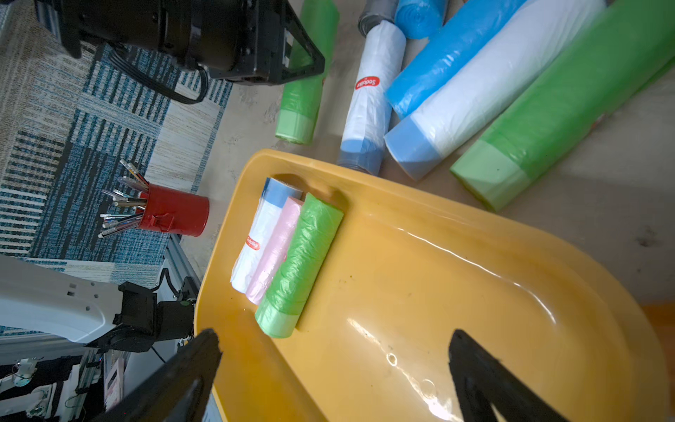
Depth estimate for the spot at pixel (556, 219), please.
A. 40 centimetres B. 25 centimetres C. 16 centimetres
C.
Depth estimate for the spot at pixel (549, 224), please.
A. 55 centimetres B. 30 centimetres C. 16 centimetres D. 101 centimetres
C.
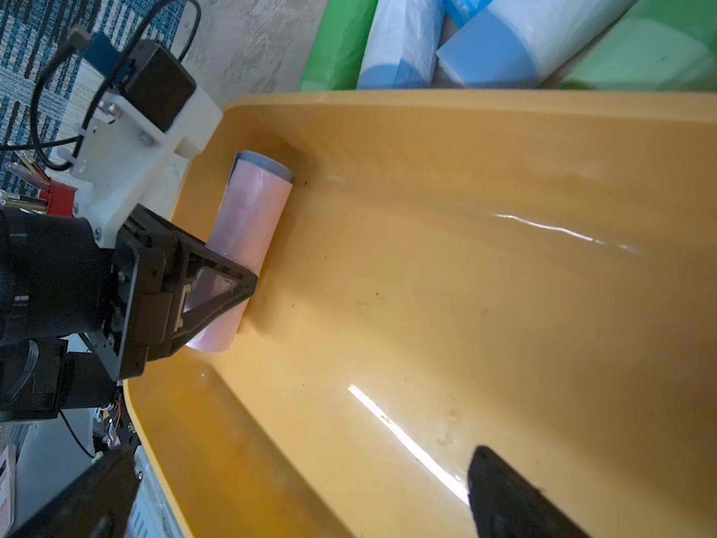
Depth estimate for the spot at pixel (171, 135), please.
A. 16 centimetres B. 28 centimetres C. 48 centimetres
A.
Depth estimate for the spot at pixel (363, 274), please.
A. 14 centimetres B. 24 centimetres C. 8 centimetres D. 42 centimetres
B.
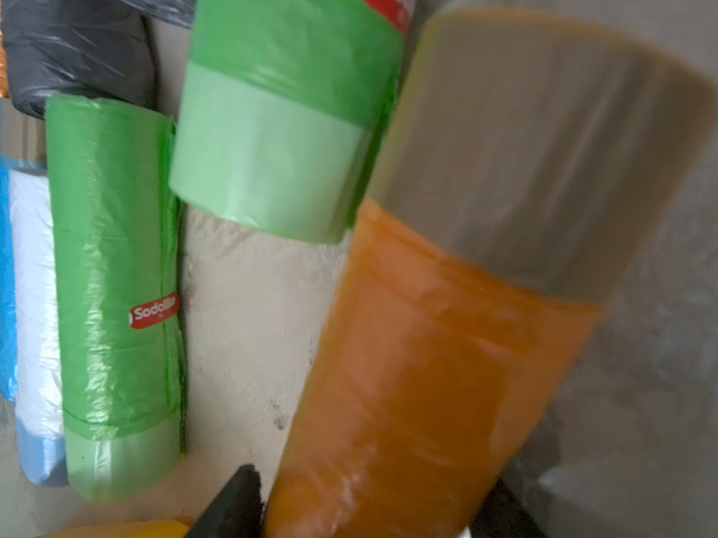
Depth estimate for the spot at pixel (700, 332), please.
A. 7 centimetres B. 14 centimetres
A.
Depth estimate for the spot at pixel (282, 364), please.
A. 14 centimetres B. 9 centimetres C. 22 centimetres
A.
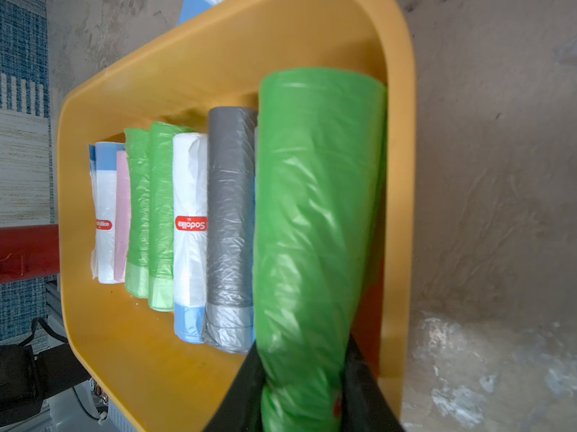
Depth estimate for the spot at pixel (181, 318), please.
A. 12 centimetres B. 19 centimetres
B.
Depth estimate for the spot at pixel (114, 311), please.
A. 31 centimetres B. 15 centimetres C. 64 centimetres
A.
